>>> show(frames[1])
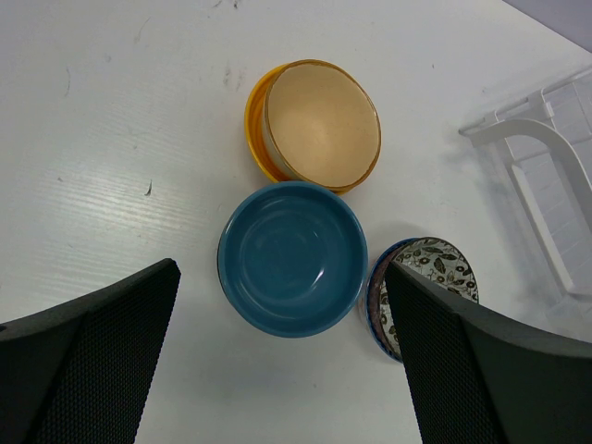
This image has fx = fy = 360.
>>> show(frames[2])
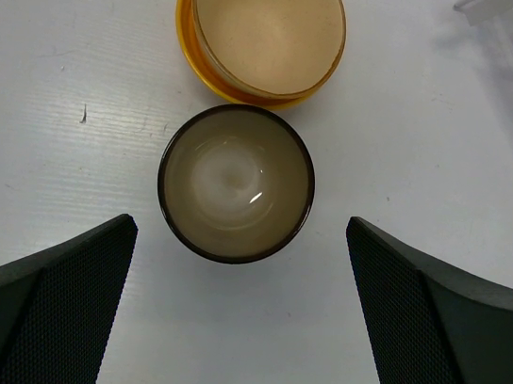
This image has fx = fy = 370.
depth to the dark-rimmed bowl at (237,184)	30.8cm
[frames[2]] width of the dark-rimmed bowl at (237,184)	11.1cm
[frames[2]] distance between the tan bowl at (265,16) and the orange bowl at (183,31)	7.9cm
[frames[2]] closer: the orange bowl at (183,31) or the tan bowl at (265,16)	The orange bowl
